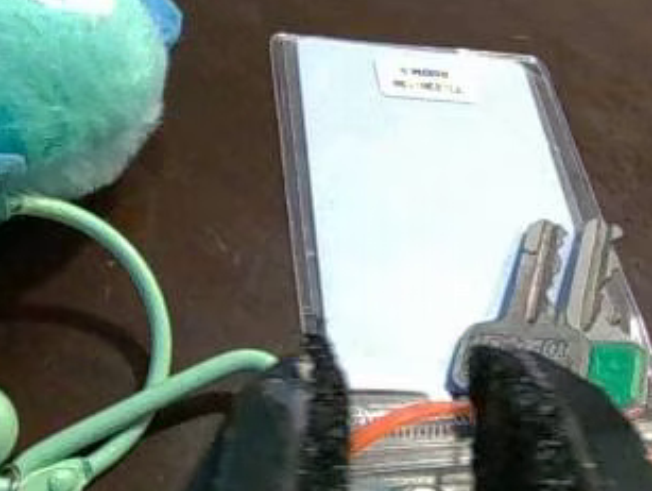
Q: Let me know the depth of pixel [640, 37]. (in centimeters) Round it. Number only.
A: 23
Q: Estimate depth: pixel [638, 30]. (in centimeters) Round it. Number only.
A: 23
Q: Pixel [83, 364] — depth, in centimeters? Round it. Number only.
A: 14
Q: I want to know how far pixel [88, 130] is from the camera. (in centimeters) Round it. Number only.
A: 13
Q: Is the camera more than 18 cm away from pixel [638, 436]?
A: no
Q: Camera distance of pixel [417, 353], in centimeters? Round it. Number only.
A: 15
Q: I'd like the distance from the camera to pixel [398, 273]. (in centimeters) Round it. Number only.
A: 16
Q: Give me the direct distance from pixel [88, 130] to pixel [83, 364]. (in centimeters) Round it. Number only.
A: 4
